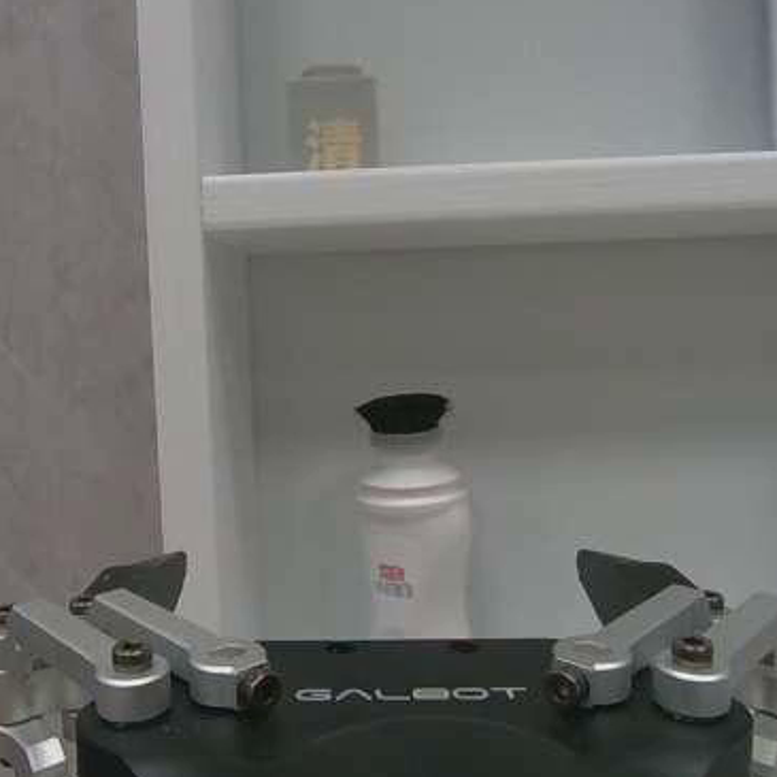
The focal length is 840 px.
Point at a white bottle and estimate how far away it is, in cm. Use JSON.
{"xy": [414, 497], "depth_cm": 29.1}
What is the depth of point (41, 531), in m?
0.376
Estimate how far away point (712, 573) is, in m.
0.358
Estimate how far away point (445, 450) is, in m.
0.359
